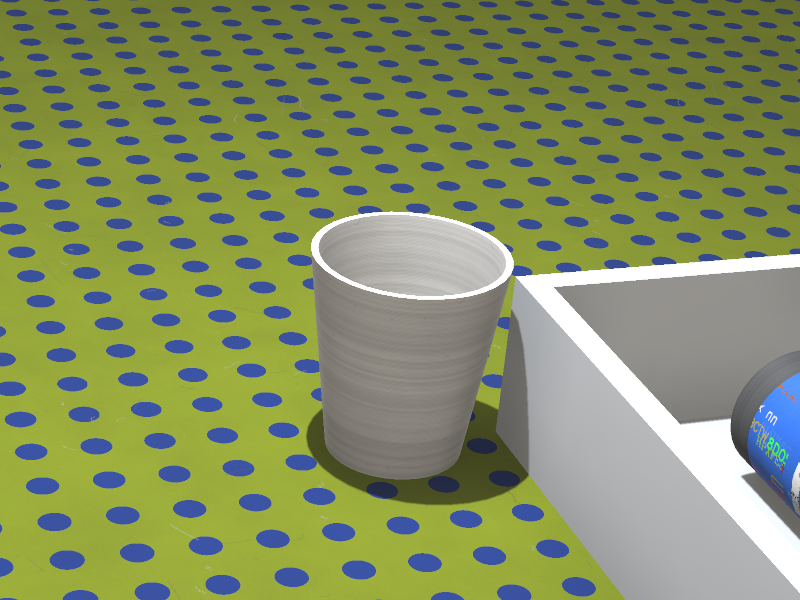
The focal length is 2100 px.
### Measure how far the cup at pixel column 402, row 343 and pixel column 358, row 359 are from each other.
roughly 2 centimeters

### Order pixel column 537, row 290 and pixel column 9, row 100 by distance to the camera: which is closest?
pixel column 537, row 290

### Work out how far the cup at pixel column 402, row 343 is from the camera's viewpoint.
roughly 83 centimeters

